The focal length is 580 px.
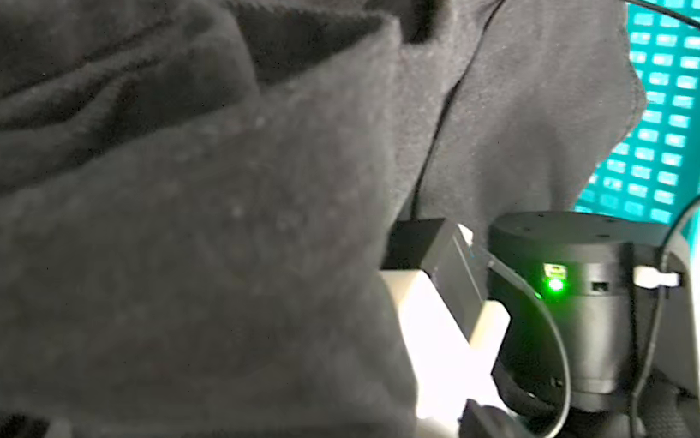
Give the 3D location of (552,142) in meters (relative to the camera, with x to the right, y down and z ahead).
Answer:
(0.098, -0.038, 0.301)

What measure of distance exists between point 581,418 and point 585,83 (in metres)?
0.164

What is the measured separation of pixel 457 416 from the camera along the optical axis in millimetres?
157

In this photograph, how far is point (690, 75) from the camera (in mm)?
385

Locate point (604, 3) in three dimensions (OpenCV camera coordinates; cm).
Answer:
(13.2, -10.8, 31.0)

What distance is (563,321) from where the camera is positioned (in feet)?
0.703

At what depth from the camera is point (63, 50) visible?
8.3cm

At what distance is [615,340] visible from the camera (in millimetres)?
218

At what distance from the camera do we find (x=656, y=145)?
414mm

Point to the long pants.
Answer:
[162, 238]

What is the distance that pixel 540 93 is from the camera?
275 millimetres

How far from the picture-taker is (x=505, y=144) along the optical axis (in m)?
0.260
